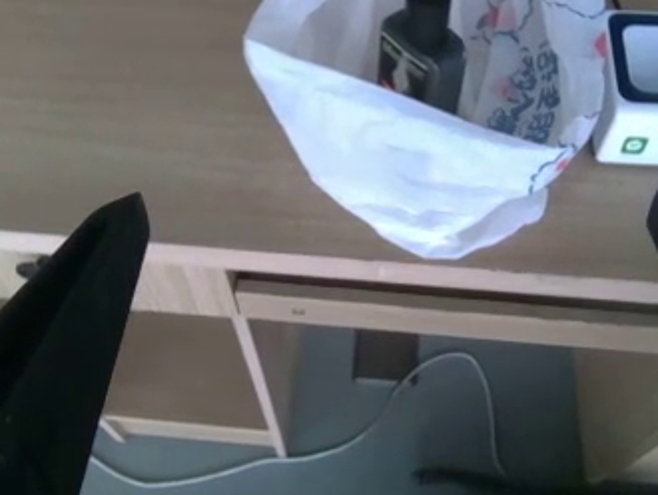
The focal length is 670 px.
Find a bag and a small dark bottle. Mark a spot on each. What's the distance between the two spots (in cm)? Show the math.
Bag: at (439, 176), depth ≈ 43.5 cm
Small dark bottle: at (421, 46), depth ≈ 45.7 cm
Offset in the image plane ≈ 9.2 cm
Depth offset = 45.7 - 43.5 = 2.2 cm
Total distance = √(offset in the image plane² + depth offset²) = √(9.2² + 2.2²) = 9.5 cm
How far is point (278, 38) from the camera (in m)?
0.495
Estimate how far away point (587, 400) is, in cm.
109.5
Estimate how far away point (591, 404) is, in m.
1.072
